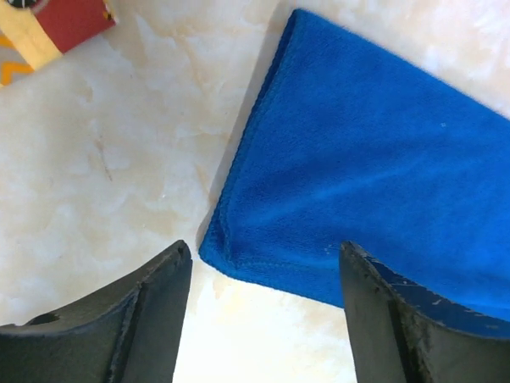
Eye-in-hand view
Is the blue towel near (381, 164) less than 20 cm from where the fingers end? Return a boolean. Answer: true
